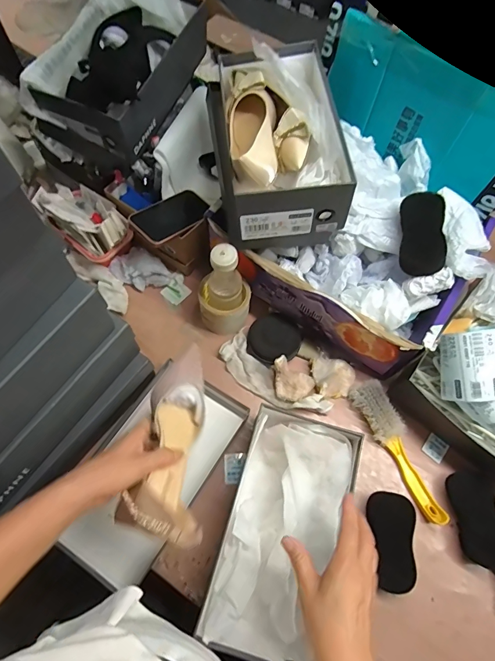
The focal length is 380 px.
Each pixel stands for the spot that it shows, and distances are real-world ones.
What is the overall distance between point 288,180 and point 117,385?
15.53 inches

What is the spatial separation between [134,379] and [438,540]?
1.703ft

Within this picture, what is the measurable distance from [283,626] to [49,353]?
437 millimetres

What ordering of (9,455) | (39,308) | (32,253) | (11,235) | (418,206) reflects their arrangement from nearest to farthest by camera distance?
(11,235) → (32,253) → (39,308) → (9,455) → (418,206)

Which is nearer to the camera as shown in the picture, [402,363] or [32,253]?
[32,253]

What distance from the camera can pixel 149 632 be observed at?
15.17 inches

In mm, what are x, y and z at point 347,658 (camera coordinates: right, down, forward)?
(86, 281, 326)

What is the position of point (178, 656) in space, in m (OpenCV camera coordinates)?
(-0.069, 0.323, 0.377)

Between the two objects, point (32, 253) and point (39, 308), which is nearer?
point (32, 253)

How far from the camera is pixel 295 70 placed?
0.631m

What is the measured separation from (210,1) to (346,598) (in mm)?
2205

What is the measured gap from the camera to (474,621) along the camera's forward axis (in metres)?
0.533

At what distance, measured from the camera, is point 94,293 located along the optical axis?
1.355 ft

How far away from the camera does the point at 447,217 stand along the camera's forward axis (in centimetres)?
57.9

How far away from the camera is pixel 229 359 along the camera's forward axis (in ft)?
2.199

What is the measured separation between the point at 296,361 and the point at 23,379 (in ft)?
1.444

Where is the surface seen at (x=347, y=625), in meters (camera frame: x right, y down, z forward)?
(0.089, 0.262, 0.338)

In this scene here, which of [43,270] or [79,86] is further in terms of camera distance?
[79,86]

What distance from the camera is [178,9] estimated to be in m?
0.679

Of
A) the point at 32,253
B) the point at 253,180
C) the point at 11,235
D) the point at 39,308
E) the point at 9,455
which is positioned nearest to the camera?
the point at 11,235

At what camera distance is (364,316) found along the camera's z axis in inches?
22.56

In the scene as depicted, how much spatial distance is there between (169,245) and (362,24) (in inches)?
17.70

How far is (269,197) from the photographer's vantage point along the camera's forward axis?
0.499 metres
